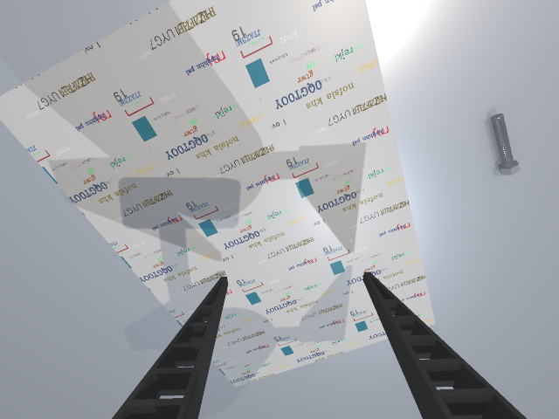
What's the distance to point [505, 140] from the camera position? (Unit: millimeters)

That's 153 mm.

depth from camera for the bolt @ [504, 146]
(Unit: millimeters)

I'd estimate 155 mm.

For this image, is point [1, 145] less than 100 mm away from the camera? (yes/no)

no

